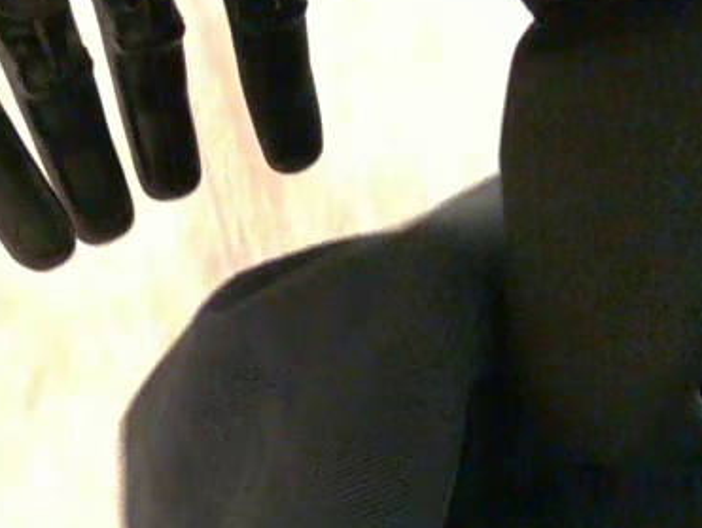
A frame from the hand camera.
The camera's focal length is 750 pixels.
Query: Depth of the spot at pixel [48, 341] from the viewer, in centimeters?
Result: 46.5
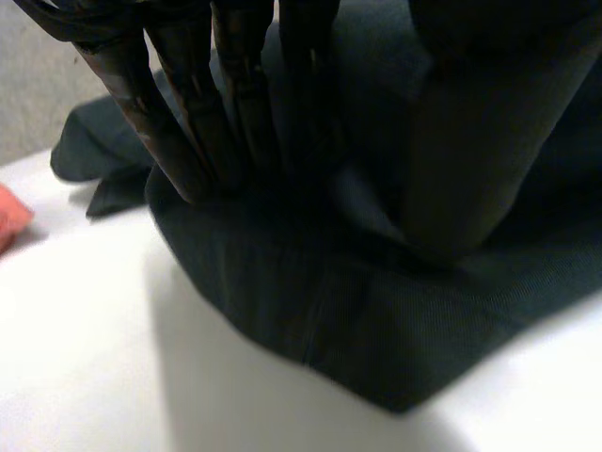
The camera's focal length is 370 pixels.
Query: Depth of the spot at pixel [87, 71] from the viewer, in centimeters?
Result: 54.7
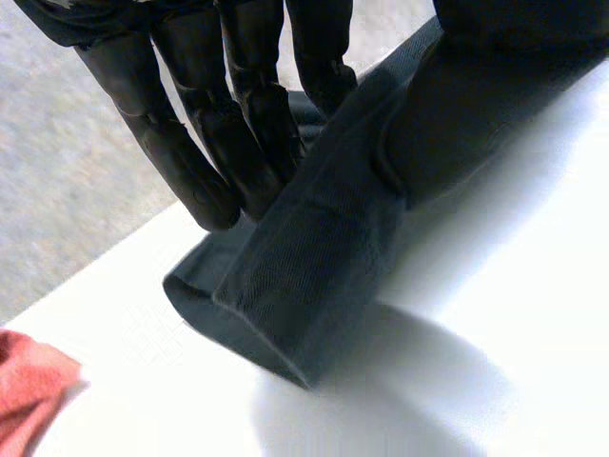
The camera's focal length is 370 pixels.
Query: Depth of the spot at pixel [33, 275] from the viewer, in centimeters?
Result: 55.8
